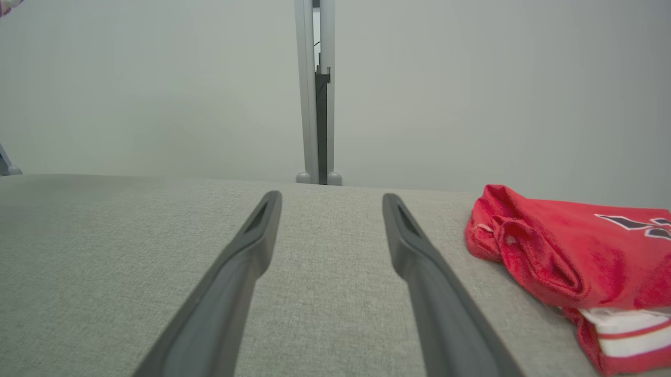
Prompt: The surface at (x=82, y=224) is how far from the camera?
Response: About 27.4 centimetres.

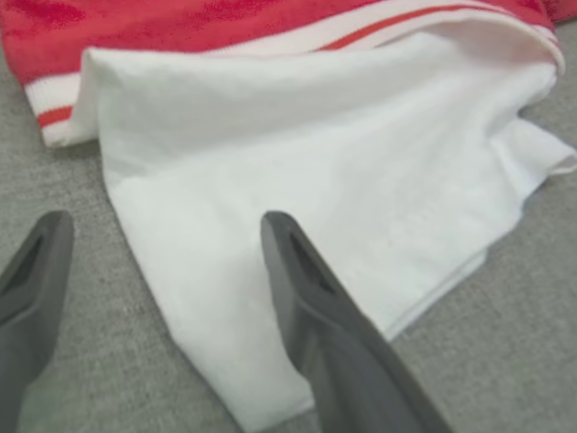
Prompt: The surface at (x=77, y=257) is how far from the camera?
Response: About 11.2 centimetres.

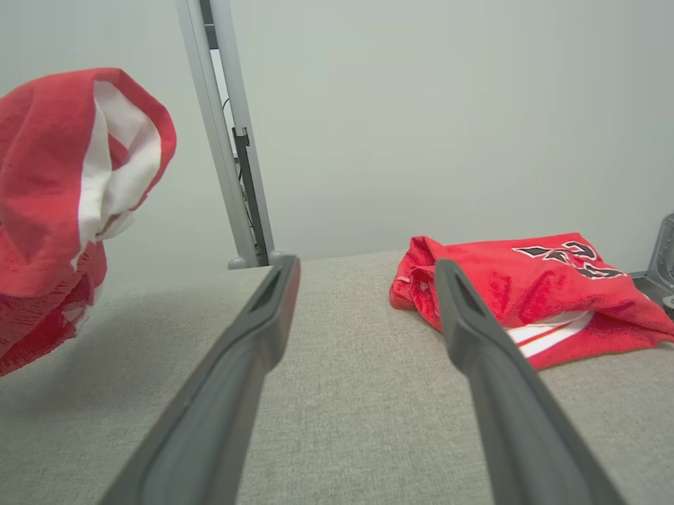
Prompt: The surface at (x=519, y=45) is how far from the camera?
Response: About 59.3 centimetres.

